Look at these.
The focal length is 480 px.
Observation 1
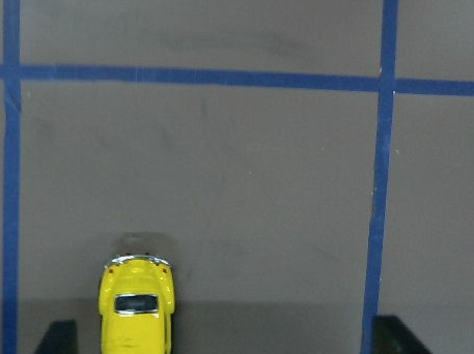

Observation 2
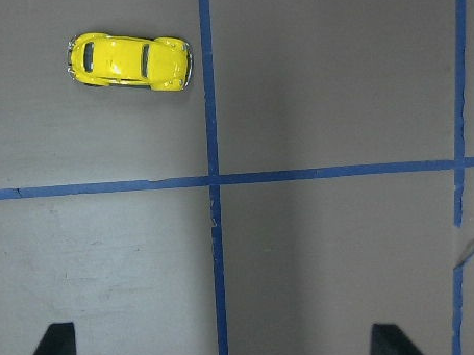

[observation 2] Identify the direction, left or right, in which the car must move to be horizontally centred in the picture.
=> right
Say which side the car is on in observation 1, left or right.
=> left
